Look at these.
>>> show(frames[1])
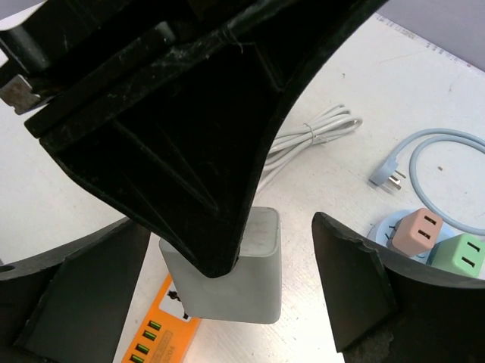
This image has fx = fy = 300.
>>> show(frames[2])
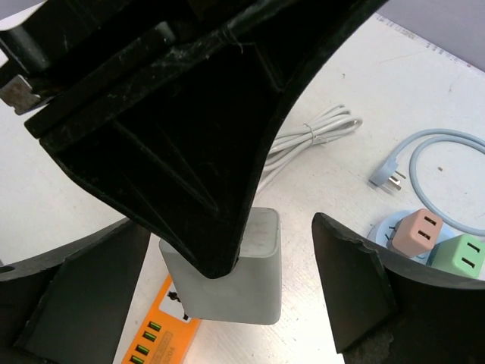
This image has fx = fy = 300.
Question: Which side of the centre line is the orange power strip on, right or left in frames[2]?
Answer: Left.

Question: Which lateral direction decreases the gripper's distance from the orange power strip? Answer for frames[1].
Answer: Left.

